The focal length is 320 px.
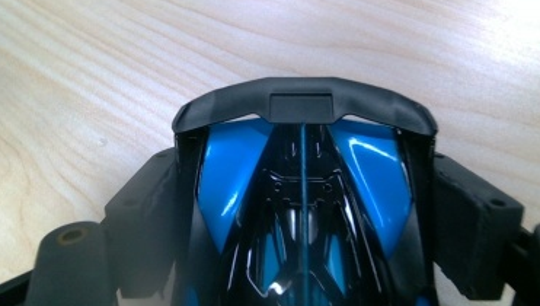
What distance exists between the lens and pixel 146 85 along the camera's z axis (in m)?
0.132

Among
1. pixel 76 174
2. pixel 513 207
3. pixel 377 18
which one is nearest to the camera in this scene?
pixel 513 207

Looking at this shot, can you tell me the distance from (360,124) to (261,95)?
0.025 metres

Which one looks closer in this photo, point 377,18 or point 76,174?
point 76,174

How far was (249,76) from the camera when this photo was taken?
0.130m

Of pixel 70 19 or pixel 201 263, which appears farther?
pixel 70 19

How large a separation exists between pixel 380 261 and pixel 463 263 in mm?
20

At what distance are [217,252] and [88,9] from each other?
14.7 cm

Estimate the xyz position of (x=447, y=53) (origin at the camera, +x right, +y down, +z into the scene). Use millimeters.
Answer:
(73, -41, 130)

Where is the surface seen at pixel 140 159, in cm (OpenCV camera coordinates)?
(-4.8, 0.2, 11.8)

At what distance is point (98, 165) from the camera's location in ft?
0.385

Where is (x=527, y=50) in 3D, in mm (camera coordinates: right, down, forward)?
(105, -42, 128)

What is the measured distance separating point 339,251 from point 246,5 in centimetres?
12.3

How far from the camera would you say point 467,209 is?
0.067 metres

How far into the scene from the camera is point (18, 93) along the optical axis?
13.3 cm

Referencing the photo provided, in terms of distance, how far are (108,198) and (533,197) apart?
0.473ft

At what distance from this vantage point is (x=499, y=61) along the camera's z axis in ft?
0.416

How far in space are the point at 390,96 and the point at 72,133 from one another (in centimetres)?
11.8

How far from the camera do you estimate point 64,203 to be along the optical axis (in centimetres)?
11.2

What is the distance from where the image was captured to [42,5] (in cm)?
15.5

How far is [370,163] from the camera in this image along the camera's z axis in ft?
0.239

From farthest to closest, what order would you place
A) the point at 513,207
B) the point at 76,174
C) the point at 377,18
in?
1. the point at 377,18
2. the point at 76,174
3. the point at 513,207
